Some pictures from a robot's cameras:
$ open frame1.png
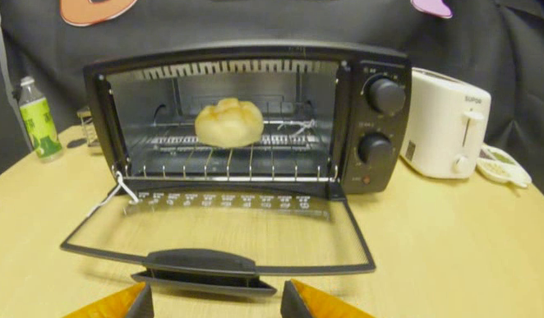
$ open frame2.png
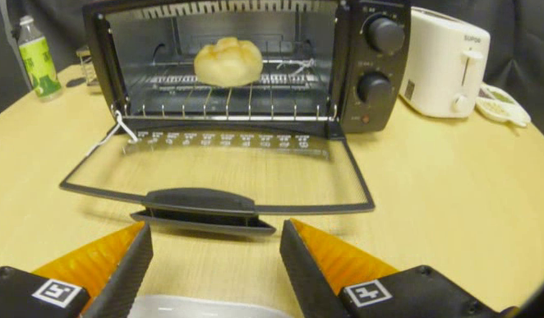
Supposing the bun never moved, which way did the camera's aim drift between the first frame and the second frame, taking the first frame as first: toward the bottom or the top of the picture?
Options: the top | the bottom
the bottom
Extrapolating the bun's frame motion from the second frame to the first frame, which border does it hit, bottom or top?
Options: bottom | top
bottom
